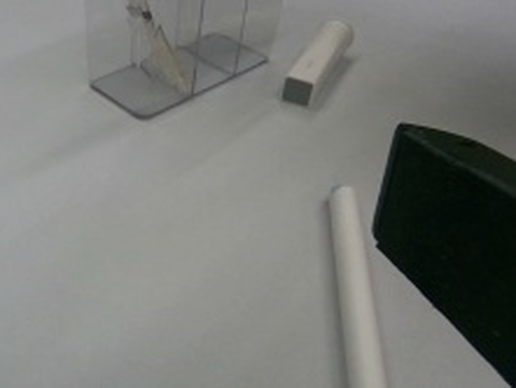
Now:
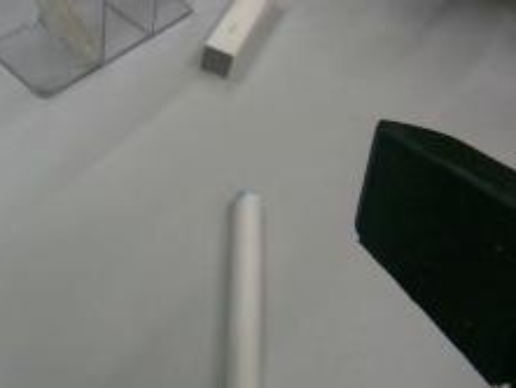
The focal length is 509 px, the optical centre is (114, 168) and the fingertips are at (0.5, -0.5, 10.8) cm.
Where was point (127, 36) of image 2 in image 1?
[213, 76]
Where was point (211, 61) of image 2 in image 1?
[292, 91]
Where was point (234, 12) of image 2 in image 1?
[310, 52]
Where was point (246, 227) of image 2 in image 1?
[345, 213]
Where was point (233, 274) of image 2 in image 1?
[336, 252]
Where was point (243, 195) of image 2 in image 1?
[338, 188]
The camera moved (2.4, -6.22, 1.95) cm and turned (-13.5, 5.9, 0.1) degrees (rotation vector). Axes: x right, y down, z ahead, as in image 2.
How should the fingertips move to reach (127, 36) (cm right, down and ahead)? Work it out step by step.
Same point in image 1: (213, 76)
Lens distortion: small
With the camera's turn undone = (213, 76) rotated by (13.5, -5.9, -0.1) degrees = (164, -54)
Disparity in y = -54 − 36 = -90 px
Pixels from centre = -54 − 168 = -222 px
Depth = (focal length × move down − pixels from centre × move ahead) / disparity = (509 × (-6.22) − (-222) × 1.95) / (-90) = (-3165.98 − (-432.9)) / (-90) = -2733.08 / (-90) = 30.4 cm
Right of the camera = (x − centre x) × depth / focal length = (127 − 114) × 30.4 / 509 = 0.8 cm
Down from the camera = (y − centre y) × depth / focal length = (36 − 168) × 30.4 / 509 = -7.9 cm
Offset = (right, down, depth) − fingertips = (0.8, -7.9, 30.4) − (0.5, -0.5, 10.8) = (0.3, -7.4, 19.6) cm
Between the fingers? no
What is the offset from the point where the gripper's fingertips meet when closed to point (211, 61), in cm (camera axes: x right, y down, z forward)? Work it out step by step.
Same point in image 1: (292, 91)
Lens distortion: small
With the camera's turn undone = (292, 91) rotated by (13.5, -5.9, -0.1) degrees = (244, -34)
Disparity in y = -34 − 61 = -95 px
Pixels from centre = -34 − 168 = -202 px
Depth = (focal length × move down − pixels from centre × move ahead) / disparity = (509 × (-6.22) − (-202) × 1.95) / (-95) = (-3165.98 − (-393.9)) / (-95) = -2772.08 / (-95) = 29.2 cm
Right of the camera = (x − centre x) × depth / focal length = (211 − 114) × 29.2 / 509 = 5.6 cm
Down from the camera = (y − centre y) × depth / focal length = (61 − 168) × 29.2 / 509 = -6.1 cm
Offset = (right, down, depth) − fingertips = (5.6, -6.1, 29.2) − (0.5, -0.5, 10.8) = (5.1, -5.6, 18.4) cm
Between the fingers? no
